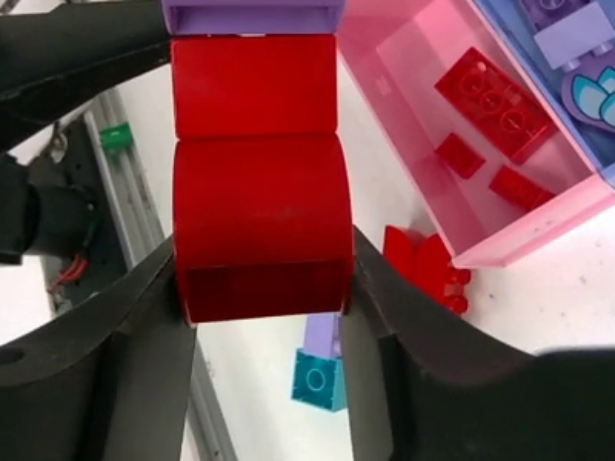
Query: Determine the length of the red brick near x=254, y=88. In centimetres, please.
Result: 3.1 centimetres
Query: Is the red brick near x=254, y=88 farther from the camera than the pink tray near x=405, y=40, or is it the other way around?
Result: the pink tray
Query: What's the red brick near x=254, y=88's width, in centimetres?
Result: 1.8 centimetres
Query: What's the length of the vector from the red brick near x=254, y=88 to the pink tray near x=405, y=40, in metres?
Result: 0.293 metres
